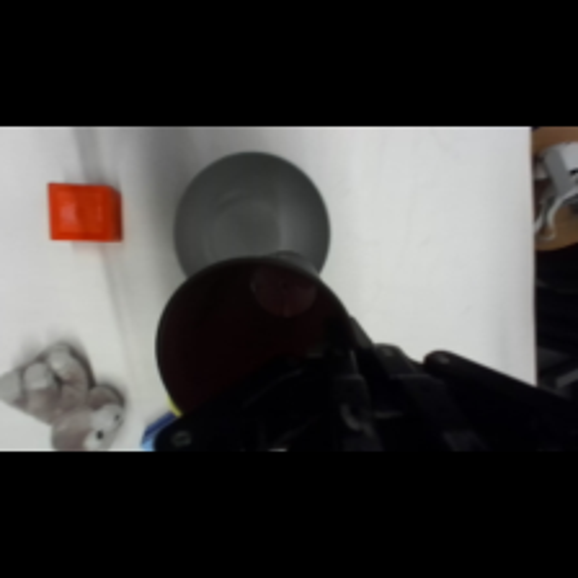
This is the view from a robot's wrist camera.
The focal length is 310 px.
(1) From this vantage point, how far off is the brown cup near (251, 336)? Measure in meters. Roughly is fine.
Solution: The depth is 0.22 m.
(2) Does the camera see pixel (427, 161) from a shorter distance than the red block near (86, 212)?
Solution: No
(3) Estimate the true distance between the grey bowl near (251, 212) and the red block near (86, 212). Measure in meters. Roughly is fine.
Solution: That's roughly 0.18 m.
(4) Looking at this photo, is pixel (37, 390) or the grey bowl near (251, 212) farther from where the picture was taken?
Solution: The grey bowl near (251, 212) is further away.
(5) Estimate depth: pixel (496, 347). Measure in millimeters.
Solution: 542 mm from the camera.
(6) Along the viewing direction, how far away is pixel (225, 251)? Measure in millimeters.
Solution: I'd say 393 mm.
